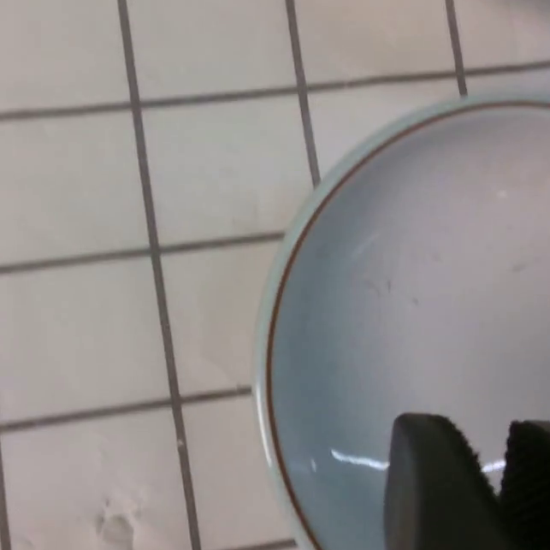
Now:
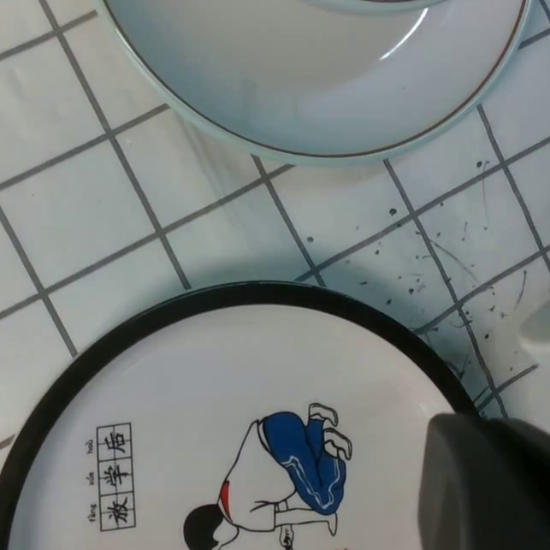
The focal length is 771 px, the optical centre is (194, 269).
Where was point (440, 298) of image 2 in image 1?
out of view
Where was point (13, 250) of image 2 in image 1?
hidden
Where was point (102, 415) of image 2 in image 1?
out of view
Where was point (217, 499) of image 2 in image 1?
out of view
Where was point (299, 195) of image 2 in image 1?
out of view
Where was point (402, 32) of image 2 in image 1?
out of view
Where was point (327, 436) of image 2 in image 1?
out of view
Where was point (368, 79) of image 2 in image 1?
out of view
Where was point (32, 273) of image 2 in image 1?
hidden
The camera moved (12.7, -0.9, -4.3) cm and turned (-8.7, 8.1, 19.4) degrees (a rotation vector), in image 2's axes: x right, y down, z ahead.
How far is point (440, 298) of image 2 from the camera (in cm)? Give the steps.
Match in image 1: out of view, so can't triangulate
Depth ~ 31.1 cm
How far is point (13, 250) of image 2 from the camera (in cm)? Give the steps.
Match in image 1: hidden, so can't triangulate
Depth ~ 26.9 cm
